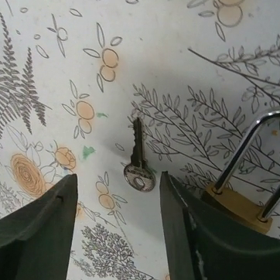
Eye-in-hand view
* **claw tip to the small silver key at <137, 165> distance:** 2 centimeters.
